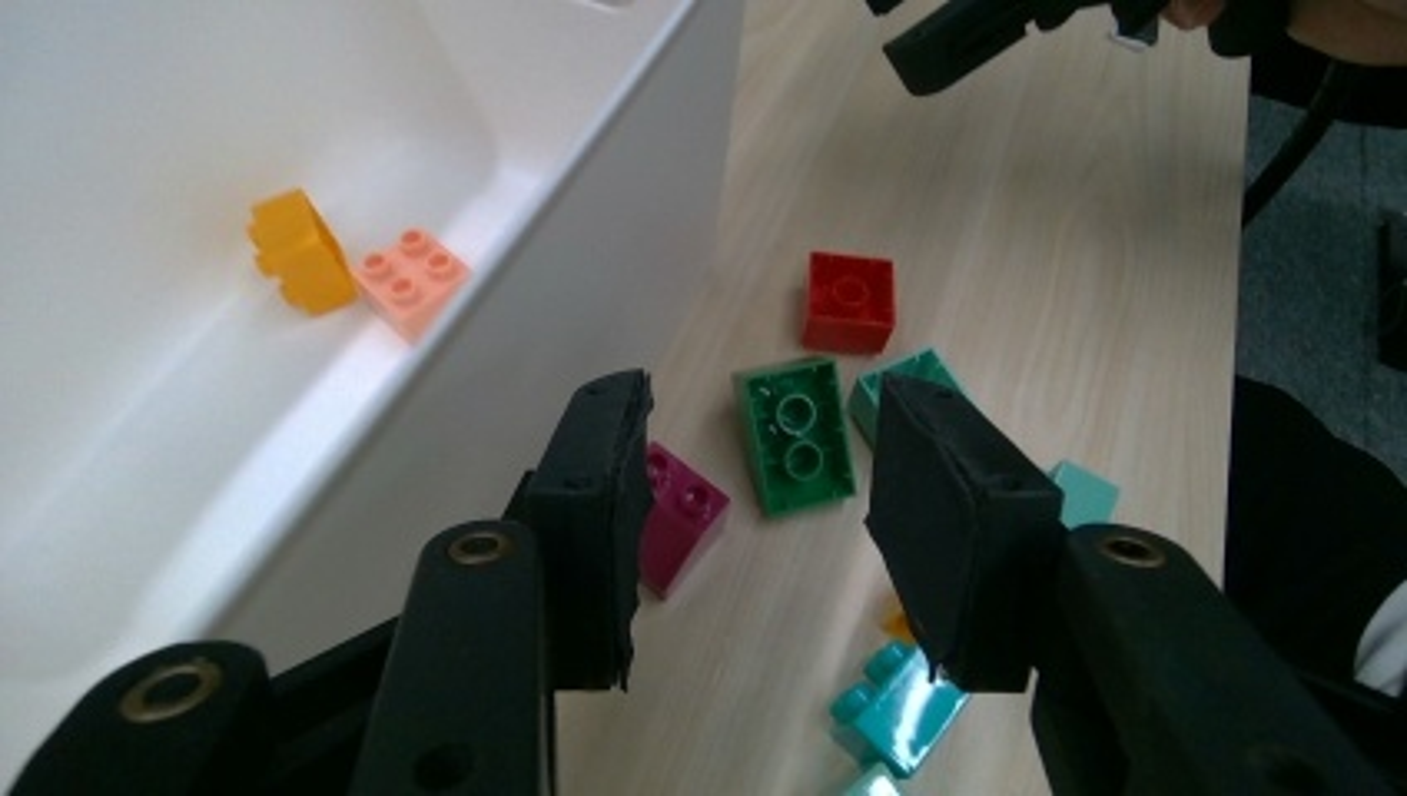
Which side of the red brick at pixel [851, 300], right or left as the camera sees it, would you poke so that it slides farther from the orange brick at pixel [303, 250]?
left
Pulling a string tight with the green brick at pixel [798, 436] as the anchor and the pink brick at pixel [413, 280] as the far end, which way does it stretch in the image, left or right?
left
